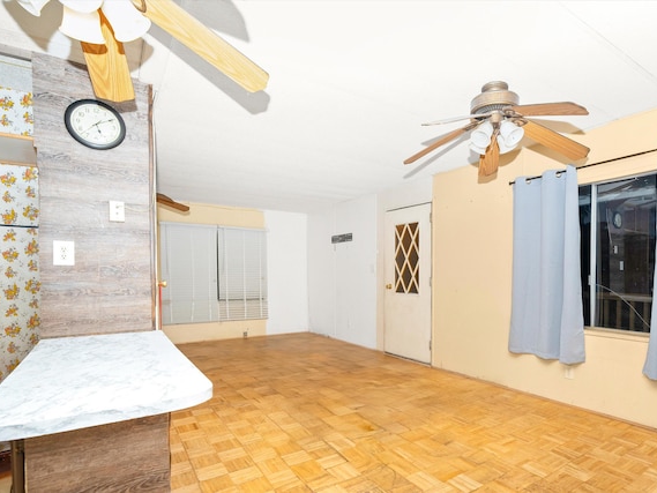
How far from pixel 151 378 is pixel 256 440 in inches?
67.4

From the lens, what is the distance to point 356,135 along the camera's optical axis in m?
3.12

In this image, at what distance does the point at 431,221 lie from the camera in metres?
4.47

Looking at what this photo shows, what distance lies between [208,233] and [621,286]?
220 inches

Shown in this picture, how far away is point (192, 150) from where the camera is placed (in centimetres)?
355

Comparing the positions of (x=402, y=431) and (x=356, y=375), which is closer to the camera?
(x=402, y=431)

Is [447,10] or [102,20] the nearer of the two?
[102,20]

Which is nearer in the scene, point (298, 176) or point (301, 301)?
point (298, 176)

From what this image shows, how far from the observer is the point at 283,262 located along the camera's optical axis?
6.96 meters

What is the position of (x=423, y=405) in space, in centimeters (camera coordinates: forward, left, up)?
(314, -83, -140)

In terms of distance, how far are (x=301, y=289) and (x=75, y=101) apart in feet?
18.3

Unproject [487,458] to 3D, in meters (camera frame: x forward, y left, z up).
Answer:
(2.25, -1.01, -1.35)

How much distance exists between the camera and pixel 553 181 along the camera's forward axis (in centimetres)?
316

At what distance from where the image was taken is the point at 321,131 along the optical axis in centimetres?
301

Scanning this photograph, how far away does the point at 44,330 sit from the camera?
177 centimetres

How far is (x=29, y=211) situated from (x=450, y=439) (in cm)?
332

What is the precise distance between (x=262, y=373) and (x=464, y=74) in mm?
3627

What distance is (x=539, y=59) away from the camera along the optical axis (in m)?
1.96

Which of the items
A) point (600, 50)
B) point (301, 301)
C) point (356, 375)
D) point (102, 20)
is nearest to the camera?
point (102, 20)

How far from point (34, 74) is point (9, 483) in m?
2.35

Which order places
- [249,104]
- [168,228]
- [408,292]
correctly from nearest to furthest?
[249,104] → [408,292] → [168,228]

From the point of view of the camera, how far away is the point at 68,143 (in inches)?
72.6

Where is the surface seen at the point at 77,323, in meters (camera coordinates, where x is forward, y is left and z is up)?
(1.83, 1.25, -0.39)
